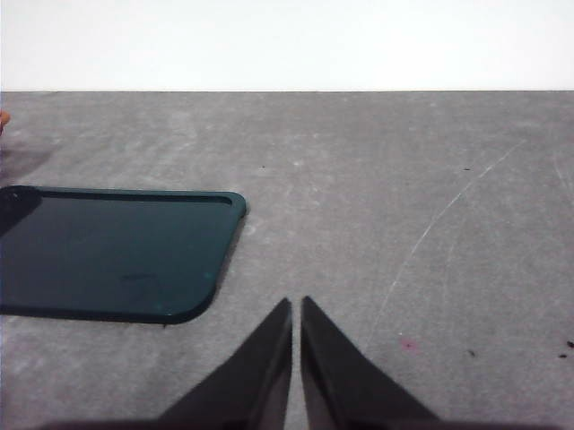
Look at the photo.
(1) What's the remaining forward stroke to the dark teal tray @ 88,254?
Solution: 0.194 meters ahead.
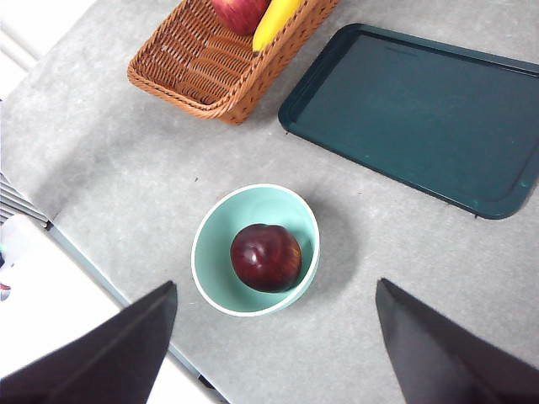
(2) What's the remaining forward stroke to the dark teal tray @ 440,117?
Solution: 0.278 meters ahead.
